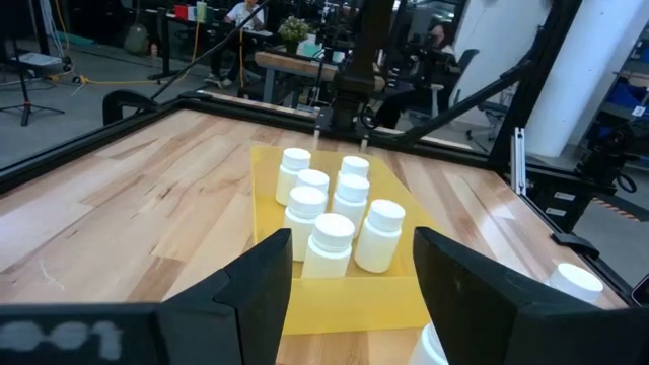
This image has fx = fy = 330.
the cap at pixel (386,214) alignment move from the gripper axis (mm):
right: 48 / down: 81
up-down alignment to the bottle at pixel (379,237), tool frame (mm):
down: 106
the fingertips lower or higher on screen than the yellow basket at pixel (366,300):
higher
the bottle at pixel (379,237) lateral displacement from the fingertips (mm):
right: 42
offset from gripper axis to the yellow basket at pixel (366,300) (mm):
right: 20 / down: 116
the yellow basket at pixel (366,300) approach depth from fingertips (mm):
114
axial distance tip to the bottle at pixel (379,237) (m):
0.20
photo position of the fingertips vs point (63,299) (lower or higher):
higher
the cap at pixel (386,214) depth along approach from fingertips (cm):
20
